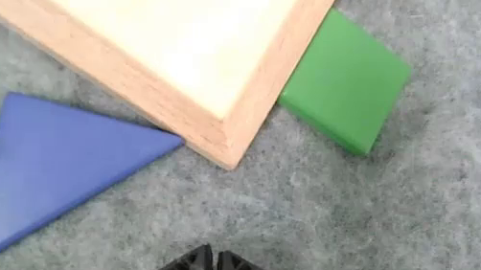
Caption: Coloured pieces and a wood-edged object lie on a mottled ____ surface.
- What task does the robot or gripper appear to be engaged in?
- Handling or arranging shape pieces
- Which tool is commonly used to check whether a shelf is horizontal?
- A spirit level
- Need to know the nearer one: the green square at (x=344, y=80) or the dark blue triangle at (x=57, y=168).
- The dark blue triangle
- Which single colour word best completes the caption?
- Grey
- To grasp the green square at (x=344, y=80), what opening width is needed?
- 0.033 m
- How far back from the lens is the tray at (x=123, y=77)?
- 0.125 m
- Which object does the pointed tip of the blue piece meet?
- The wood-edged object
